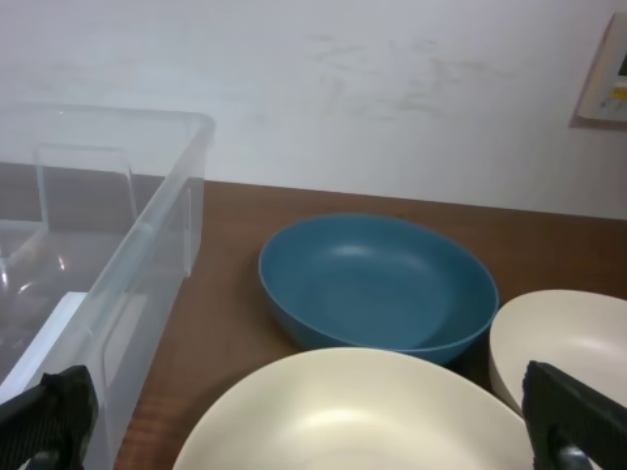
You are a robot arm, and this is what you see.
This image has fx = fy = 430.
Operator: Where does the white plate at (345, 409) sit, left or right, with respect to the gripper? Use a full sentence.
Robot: Relative to the gripper, the white plate at (345, 409) is on the right.
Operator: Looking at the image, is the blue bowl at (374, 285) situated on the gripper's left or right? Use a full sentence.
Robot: Horizontally, the blue bowl is offset from the gripper to the right.
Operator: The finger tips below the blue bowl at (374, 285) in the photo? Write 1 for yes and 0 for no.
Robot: 1.
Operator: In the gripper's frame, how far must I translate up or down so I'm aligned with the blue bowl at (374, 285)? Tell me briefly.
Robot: It's 5.9 in down.
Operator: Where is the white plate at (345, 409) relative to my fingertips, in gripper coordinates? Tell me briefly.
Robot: Move 1.2 in right, 6.0 in down and 5.3 in forward.
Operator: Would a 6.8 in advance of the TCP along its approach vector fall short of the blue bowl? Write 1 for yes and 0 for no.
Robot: 1
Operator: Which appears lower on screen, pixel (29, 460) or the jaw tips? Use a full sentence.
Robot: In the picture, pixel (29, 460) appears lower than the jaw tips.
